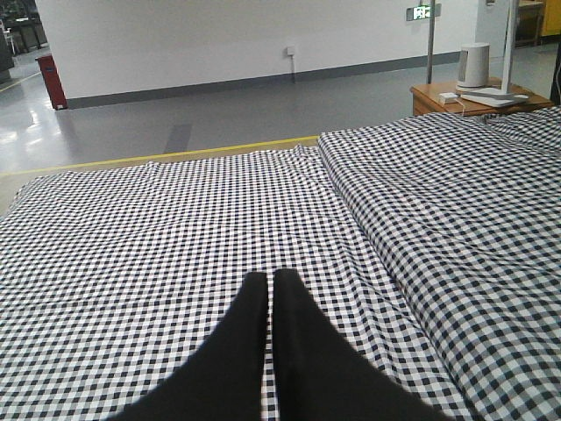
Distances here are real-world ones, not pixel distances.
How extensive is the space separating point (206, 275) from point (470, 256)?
49.5cm

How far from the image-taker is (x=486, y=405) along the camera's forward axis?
0.53m

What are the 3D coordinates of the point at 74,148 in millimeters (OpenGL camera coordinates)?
(-1596, 348, -3524)

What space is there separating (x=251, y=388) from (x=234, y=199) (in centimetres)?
112.6

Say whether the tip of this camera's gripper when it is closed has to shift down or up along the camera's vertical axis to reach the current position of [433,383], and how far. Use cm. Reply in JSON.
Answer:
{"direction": "down", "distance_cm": 23.6}

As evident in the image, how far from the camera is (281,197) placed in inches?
45.93

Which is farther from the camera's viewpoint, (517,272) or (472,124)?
(472,124)

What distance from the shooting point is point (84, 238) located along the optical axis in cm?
109.1

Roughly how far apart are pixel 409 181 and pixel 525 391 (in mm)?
603

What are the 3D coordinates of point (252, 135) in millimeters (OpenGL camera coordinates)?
(-150, 432, -3326)

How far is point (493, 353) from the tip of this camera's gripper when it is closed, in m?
0.54

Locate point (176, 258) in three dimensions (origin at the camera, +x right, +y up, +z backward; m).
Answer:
(-0.210, -0.147, -0.958)

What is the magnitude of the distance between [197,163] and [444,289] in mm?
995

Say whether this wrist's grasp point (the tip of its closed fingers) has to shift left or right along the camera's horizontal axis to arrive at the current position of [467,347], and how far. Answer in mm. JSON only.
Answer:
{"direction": "right", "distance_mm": 260}

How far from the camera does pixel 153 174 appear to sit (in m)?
1.44

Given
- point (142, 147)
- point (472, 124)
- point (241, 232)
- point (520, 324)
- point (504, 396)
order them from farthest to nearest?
point (142, 147)
point (472, 124)
point (241, 232)
point (520, 324)
point (504, 396)

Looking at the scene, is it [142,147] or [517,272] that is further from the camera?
[142,147]

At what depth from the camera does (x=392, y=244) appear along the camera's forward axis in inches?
32.46

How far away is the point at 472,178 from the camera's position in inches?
38.52

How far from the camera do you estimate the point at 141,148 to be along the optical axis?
330.1 cm

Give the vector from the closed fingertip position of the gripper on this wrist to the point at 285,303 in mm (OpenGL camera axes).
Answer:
(3, 5, 22)

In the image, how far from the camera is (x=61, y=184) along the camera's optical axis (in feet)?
4.69

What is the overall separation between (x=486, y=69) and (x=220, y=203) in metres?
1.36

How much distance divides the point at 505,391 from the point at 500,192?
19.30 inches

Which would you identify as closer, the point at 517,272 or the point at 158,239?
the point at 517,272

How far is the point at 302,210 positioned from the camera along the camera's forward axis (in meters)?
1.09

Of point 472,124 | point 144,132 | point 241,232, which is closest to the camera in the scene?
point 241,232
